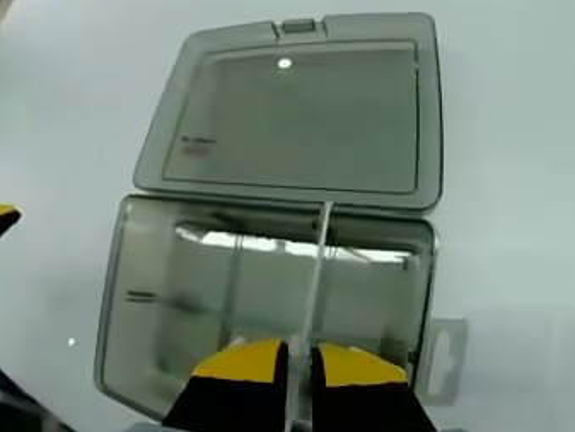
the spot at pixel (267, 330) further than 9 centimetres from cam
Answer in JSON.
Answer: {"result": true}
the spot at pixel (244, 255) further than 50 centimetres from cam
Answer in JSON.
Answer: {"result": false}
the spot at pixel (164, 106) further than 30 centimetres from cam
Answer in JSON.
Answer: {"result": false}
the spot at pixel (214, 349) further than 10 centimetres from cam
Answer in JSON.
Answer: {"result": true}
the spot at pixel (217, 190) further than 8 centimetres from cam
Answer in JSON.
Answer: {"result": true}
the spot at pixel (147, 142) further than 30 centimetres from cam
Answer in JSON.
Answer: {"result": false}
